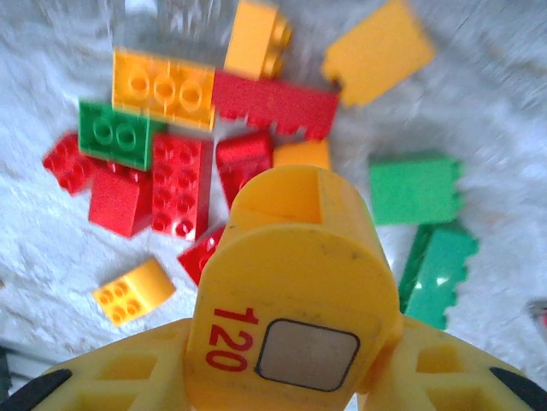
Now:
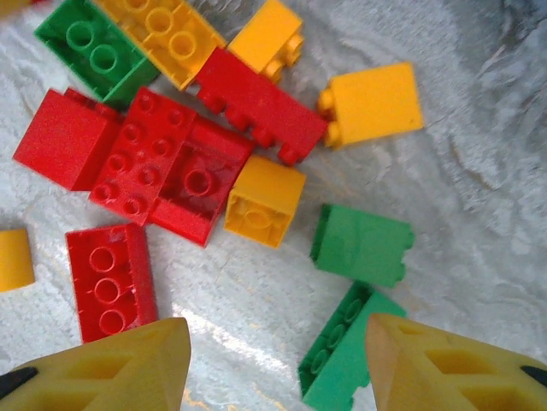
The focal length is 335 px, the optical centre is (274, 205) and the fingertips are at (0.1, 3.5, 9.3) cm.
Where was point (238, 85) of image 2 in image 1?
[244, 97]
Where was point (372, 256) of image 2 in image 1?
[424, 198]
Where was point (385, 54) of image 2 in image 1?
out of view
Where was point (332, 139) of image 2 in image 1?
[347, 104]
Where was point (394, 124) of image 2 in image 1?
[403, 68]
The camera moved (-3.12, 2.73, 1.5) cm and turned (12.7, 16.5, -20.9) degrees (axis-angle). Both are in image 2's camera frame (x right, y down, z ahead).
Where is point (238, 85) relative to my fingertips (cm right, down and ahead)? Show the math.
In image 1: (244, 97)
Lens distortion: small
Without the rotation = (244, 97) rotated by (-12.7, -16.5, 20.9) degrees = (176, 149)
Shift in y = 149 − 85 = 64 px
Pixels from centre = 149 − 205 = -56 px
Depth = (focal length × move down − pixels from centre × move ahead) / shift = (335 × 2.73 − (-56) × 1.5) / 64 = (914.55 − (-84)) / 64 = 998.55 / 64 = 15.6 cm
Right of the camera = (x − centre x) × depth / focal length = (238 − 274) × 15.6 / 335 = -1.7 cm
Down from the camera = (y − centre y) × depth / focal length = (85 − 205) × 15.6 / 335 = -5.6 cm
From the fingertips = (right, down, depth) − fingertips = (-1.7, -5.6, 15.6) − (0.1, 3.5, 9.3) = (-1.8, -9.1, 6.3) cm
Between the fingers? no
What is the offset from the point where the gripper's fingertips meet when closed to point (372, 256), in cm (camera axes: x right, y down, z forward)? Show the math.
In image 1: (424, 198)
Lens distortion: small
Without the rotation = (424, 198) rotated by (-12.7, -16.5, 20.9) degrees = (303, 305)
Shift in x = 303 − 372 = -69 px
Pixels from centre = 303 − 274 = 29 px
Depth = (focal length × move right − pixels from centre × move ahead) / shift = (335 × (-3.12) − 29 × 1.5) / (-69) = (-1045.2 − 43.5) / (-69) = -1088.7 / (-69) = 15.8 cm
Right of the camera = (x − centre x) × depth / focal length = (372 − 274) × 15.8 / 335 = 4.6 cm
Down from the camera = (y − centre y) × depth / focal length = (256 − 205) × 15.8 / 335 = 2.4 cm
From the fingertips = (right, down, depth) − fingertips = (4.6, 2.4, 15.8) − (0.1, 3.5, 9.3) = (4.5, -1.1, 6.5) cm
Between the fingers? no
